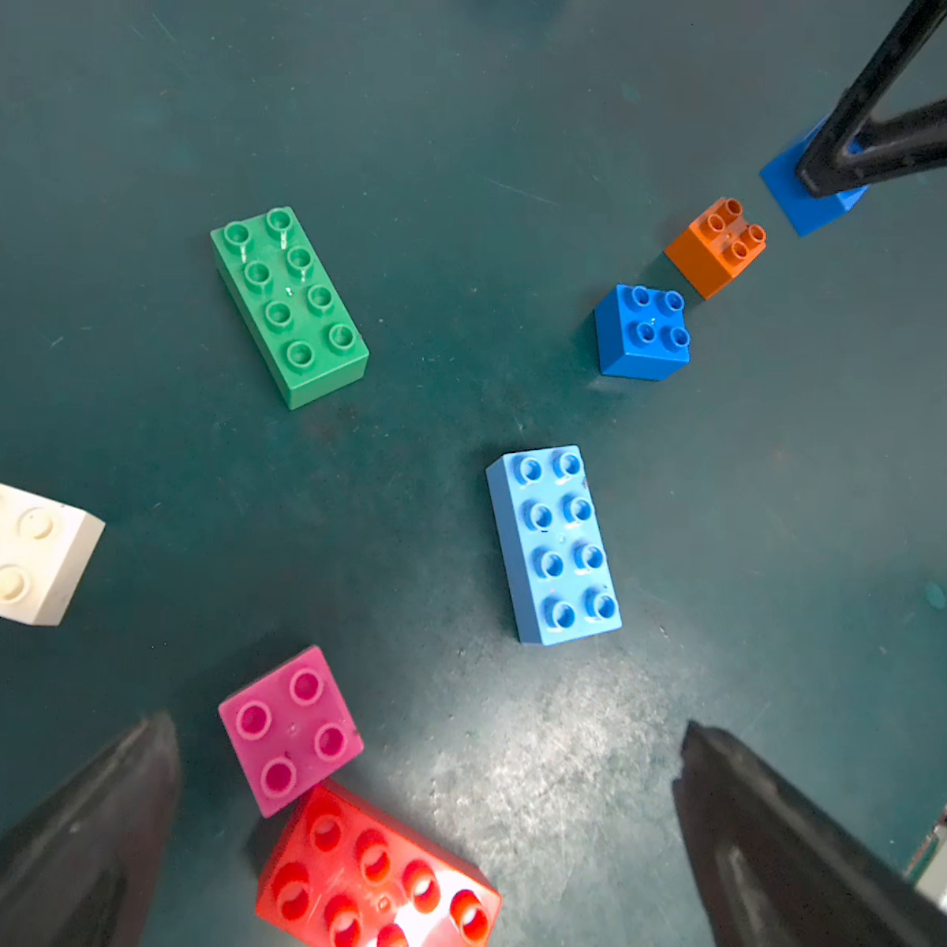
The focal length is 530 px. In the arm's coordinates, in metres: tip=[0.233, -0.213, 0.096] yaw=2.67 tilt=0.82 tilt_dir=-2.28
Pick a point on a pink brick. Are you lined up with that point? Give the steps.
Pink brick: pixel (289, 731)
Where the gripper would land, going straight down: (368, 711)
Offset right in the picture: about -0.025 m
Offset up in the picture: about -0.002 m
Picture right, in the arm's axes = (cos(yaw), sin(yaw)) = (cos(2.67), sin(2.67)) = (-0.891, 0.454)
Picture up, in the arm's axes = (-sin(yaw), cos(yaw)) = (-0.454, -0.891)
Move = offset right * picture right + offset up * picture up = -0.025 * (-0.891, 0.454) + (-0.002) * (-0.454, -0.891) = (0.023, -0.010) m
Goal = tip + move = (0.233, -0.213) + (0.023, -0.010) = (0.256, -0.223) m
Distance to move = sqrt(0.023^2 + (-0.010)^2) = 0.025 m
Lined up (within 0.02 m)? 0.025 >= 0.02, so no
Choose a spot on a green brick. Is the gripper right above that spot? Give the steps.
Green brick: pixel (289, 305)
Where the gripper would land, going straight down: (368, 711)
Offset right in the picture: about -0.035 m
Offset up in the picture: about 0.123 m
Picture right, in the arm's axes = (cos(yaw), sin(yaw)) = (cos(2.67), sin(2.67)) = (-0.891, 0.454)
Picture up, in the arm's axes = (-sin(yaw), cos(yaw)) = (-0.454, -0.891)
Move = offset right * picture right + offset up * picture up = -0.035 * (-0.891, 0.454) + 0.123 * (-0.454, -0.891) = (-0.025, -0.125) m
Goal = tip + move = (0.233, -0.213) + (-0.025, -0.125) = (0.208, -0.338) m
Distance to move = sqrt((-0.025)^2 + (-0.125)^2) = 0.127 m
Lined up (within 0.02 m)? 0.127 >= 0.02, so no
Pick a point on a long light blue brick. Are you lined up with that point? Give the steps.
Long light blue brick: pixel (555, 543)
Where the gripper would land, going straight down: (368, 711)
Offset right in the picture: about 0.061 m
Offset up in the picture: about 0.051 m
Picture right, in the arm's axes = (cos(yaw), sin(yaw)) = (cos(2.67), sin(2.67)) = (-0.891, 0.454)
Picture up, in the arm's axes = (-sin(yaw), cos(yaw)) = (-0.454, -0.891)
Move = offset right * picture right + offset up * picture up = 0.061 * (-0.891, 0.454) + 0.051 * (-0.454, -0.891) = (-0.078, -0.018) m
Goal = tip + move = (0.233, -0.213) + (-0.078, -0.018) = (0.155, -0.231) m
Distance to move = sqrt((-0.078)^2 + (-0.018)^2) = 0.080 m
Lined up (within 0.02 m)? 0.080 >= 0.02, so no
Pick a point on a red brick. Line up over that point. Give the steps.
Red brick: pixel (376, 881)
Where the gripper would land, going straight down: (368, 711)
Offset right in the picture: about 0.001 m
Offset up in the picture: about -0.037 m
Picture right, in the arm's axes = (cos(yaw), sin(yaw)) = (cos(2.67), sin(2.67)) = (-0.891, 0.454)
Picture up, in the arm's axes = (-sin(yaw), cos(yaw)) = (-0.454, -0.891)
Move = offset right * picture right + offset up * picture up = 0.001 * (-0.891, 0.454) + (-0.037) * (-0.454, -0.891) = (0.016, 0.033) m
Goal = tip + move = (0.233, -0.213) + (0.016, 0.033) = (0.249, -0.180) m
Distance to move = sqrt(0.016^2 + 0.033^2) = 0.037 m
Already lined up (within 0.02 m)? 0.037 >= 0.02, so no
